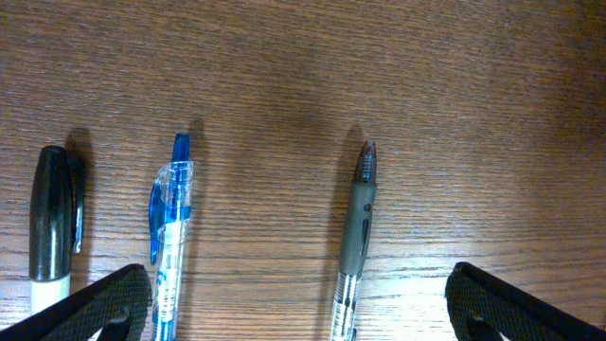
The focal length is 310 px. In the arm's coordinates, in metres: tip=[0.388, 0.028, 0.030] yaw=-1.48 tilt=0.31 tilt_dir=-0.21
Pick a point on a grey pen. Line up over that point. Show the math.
Grey pen: pixel (363, 188)
Where the gripper would land: (292, 233)
Error right in the picture ≈ 0.028 m
Error up in the picture ≈ 0.022 m
Picture right, in the arm's axes = (cos(yaw), sin(yaw)) = (cos(-1.48), sin(-1.48)) = (0.091, -0.996)
Picture up, in the arm's axes = (-sin(yaw), cos(yaw)) = (0.996, 0.091)
Move = error right × picture right + error up × picture up = 0.028 × (0.091, -0.996) + 0.022 × (0.996, 0.091) = (0.024, -0.026) m
Goal = tip + move = (0.388, 0.028) + (0.024, -0.026) = (0.412, 0.002) m
Length of the move = √(0.024² + (-0.026)²) = 0.035 m
Already lined up (within 0.02 m)? 0.035 ≥ 0.02, so no
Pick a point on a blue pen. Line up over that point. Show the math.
Blue pen: pixel (171, 190)
Where the gripper would land: (292, 233)
Error right in the picture ≈ -0.046 m
Error up in the picture ≈ 0.021 m
Picture right, in the arm's axes = (cos(yaw), sin(yaw)) = (cos(-1.48), sin(-1.48)) = (0.091, -0.996)
Picture up, in the arm's axes = (-sin(yaw), cos(yaw)) = (0.996, 0.091)
Move = error right × picture right + error up × picture up = -0.046 × (0.091, -0.996) + 0.021 × (0.996, 0.091) = (0.017, 0.048) m
Goal = tip + move = (0.388, 0.028) + (0.017, 0.048) = (0.405, 0.076) m
Length of the move = √(0.017² + 0.048²) = 0.051 m
Already lined up (within 0.02 m)? 0.051 ≥ 0.02, so no
